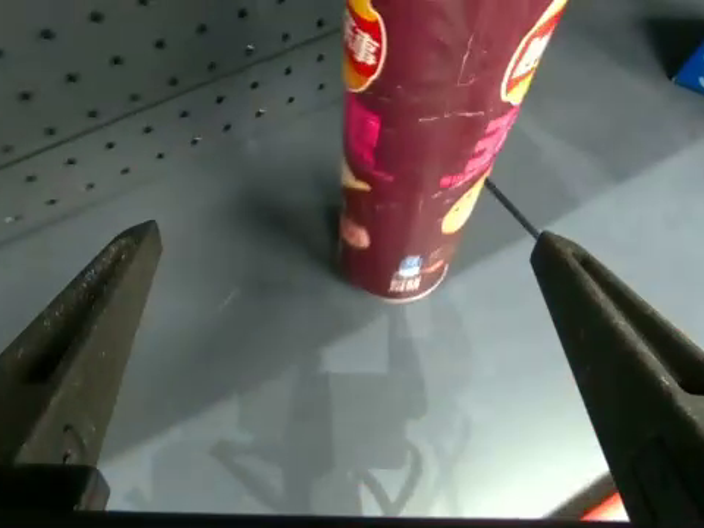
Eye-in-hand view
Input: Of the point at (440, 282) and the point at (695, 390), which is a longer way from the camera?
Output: point at (440, 282)
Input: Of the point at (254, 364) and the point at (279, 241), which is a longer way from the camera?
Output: point at (279, 241)
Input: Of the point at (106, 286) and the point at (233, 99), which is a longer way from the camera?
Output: point at (233, 99)
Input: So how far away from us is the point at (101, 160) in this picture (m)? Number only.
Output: 0.260
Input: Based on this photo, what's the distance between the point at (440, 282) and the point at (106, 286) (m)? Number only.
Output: 0.206
